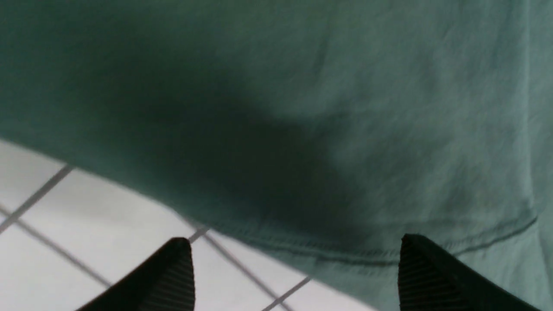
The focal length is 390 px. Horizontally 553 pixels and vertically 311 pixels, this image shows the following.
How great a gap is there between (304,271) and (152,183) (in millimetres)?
72

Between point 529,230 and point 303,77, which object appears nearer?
point 303,77

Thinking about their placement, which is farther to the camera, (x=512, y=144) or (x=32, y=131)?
(x=512, y=144)

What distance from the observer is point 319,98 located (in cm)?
13.6

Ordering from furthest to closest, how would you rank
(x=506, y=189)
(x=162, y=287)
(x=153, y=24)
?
(x=506, y=189), (x=153, y=24), (x=162, y=287)

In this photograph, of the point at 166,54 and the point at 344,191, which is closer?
the point at 166,54

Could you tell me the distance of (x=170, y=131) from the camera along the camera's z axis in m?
0.13

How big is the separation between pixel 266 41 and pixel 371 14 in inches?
1.45

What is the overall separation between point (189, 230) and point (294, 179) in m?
0.04

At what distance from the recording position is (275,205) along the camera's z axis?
0.15m

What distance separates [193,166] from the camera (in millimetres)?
136

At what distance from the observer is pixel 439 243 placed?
0.17 metres

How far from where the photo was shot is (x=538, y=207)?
178 millimetres

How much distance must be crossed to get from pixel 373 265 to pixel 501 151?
0.07 meters

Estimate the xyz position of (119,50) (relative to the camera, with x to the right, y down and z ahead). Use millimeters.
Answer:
(-50, -34, 119)

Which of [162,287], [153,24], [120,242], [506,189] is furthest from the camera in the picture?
[506,189]

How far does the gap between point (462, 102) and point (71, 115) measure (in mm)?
136

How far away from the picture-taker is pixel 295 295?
17.1 centimetres

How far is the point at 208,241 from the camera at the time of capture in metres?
0.15

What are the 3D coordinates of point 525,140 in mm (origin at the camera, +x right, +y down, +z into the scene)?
(99, -9, 162)

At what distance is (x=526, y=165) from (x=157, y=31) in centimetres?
15.4

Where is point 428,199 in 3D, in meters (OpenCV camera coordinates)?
(0.059, 0.015, 0.162)

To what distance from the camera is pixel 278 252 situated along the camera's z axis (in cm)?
15.8
